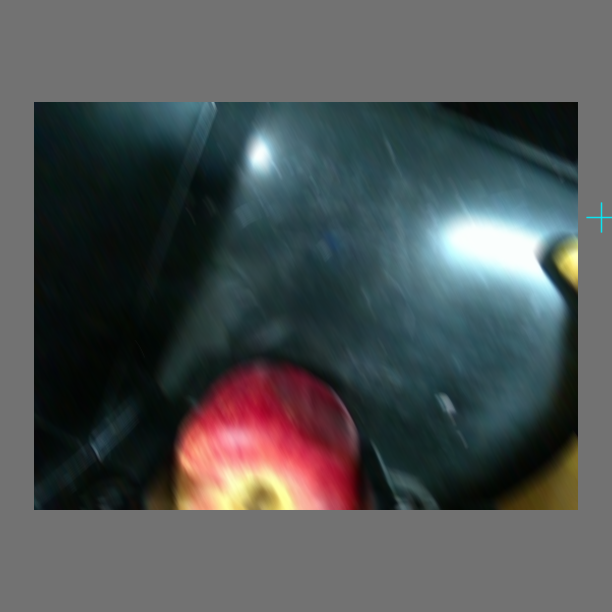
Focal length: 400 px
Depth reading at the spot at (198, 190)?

around 17.2 cm

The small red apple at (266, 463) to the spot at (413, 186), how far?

around 12.0 cm

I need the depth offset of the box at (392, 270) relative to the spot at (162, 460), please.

around 3.4 cm

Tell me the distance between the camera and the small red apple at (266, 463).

around 12.4 cm

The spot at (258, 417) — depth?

around 13.1 cm

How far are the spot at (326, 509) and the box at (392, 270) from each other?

around 9.8 cm

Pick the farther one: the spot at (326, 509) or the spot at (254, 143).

the spot at (254, 143)

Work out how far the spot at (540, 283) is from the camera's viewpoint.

around 16.5 cm

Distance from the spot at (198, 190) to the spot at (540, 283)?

around 14.9 cm

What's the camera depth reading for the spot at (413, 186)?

around 16.3 cm

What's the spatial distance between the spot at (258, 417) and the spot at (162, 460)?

around 3.9 cm

